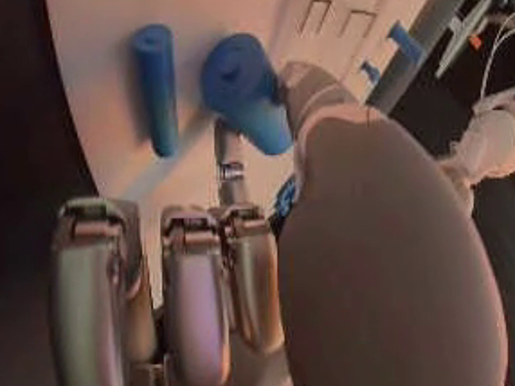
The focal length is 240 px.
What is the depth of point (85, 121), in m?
0.078
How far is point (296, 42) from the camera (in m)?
0.138
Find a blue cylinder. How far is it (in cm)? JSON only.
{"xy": [157, 85], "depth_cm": 7.9}
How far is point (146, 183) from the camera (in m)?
0.130
